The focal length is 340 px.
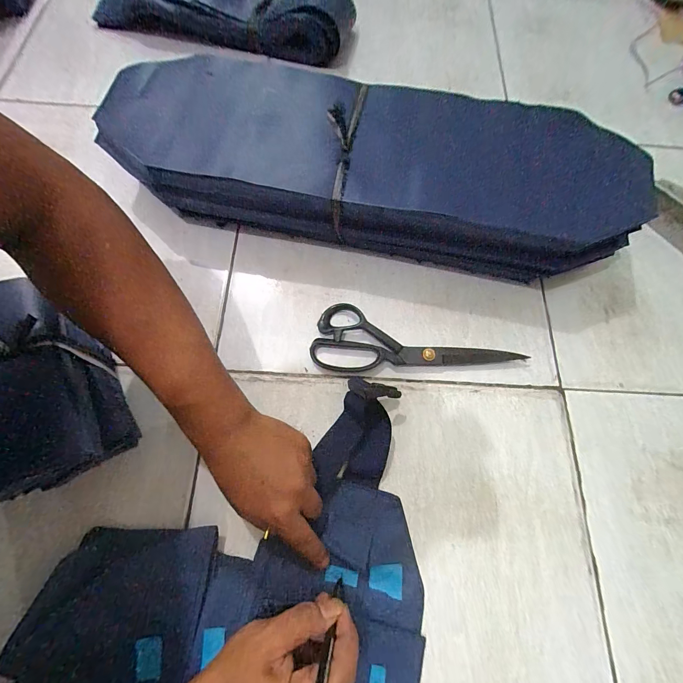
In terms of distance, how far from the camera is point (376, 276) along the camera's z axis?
43.0 centimetres

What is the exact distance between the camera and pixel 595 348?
407 millimetres

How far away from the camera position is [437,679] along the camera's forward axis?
0.293 metres

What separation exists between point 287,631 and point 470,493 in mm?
206

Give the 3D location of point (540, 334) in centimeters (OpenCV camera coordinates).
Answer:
(24.1, -0.8, 40.7)

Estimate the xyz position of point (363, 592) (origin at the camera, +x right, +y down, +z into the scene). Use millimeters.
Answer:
(21, 231, 310)

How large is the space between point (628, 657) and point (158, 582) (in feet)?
1.410

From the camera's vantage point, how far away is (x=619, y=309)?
16.83 inches

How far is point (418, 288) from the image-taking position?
42.4 cm

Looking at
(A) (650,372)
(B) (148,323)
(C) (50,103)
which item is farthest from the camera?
(C) (50,103)

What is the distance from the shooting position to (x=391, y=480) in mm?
345

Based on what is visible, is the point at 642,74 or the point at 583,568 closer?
the point at 583,568

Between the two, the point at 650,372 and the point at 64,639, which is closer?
the point at 64,639

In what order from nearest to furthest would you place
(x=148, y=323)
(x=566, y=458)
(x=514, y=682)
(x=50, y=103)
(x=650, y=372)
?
(x=148, y=323) → (x=514, y=682) → (x=566, y=458) → (x=650, y=372) → (x=50, y=103)

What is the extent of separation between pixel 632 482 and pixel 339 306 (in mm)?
366

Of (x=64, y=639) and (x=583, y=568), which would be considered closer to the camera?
(x=64, y=639)

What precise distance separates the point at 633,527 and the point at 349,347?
345 mm

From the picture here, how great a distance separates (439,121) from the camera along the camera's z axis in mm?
359

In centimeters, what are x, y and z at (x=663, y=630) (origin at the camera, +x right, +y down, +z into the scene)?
(30.3, 27.1, 31.5)

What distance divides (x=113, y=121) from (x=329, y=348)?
335 millimetres

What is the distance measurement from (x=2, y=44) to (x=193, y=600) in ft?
2.686

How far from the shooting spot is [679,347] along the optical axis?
408 mm

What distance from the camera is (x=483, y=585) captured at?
31.9 centimetres
